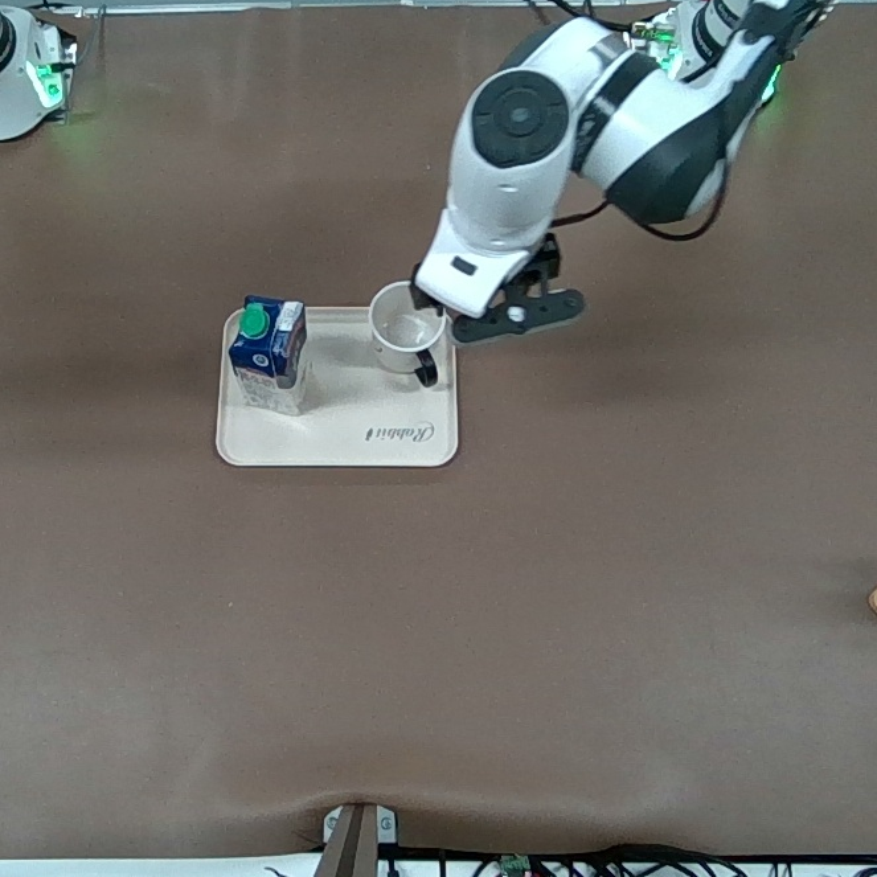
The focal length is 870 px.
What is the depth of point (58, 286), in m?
1.20
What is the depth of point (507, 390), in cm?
113.0
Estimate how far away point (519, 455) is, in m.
1.10
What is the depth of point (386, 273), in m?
1.19
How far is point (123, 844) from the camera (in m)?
0.95
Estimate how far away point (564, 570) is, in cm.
104.9
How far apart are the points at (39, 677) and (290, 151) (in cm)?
77.5
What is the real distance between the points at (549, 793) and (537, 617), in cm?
18.9
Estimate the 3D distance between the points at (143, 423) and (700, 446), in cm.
71.0
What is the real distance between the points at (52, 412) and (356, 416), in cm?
39.6
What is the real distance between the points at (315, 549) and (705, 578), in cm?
46.9
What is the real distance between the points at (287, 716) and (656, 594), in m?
0.46
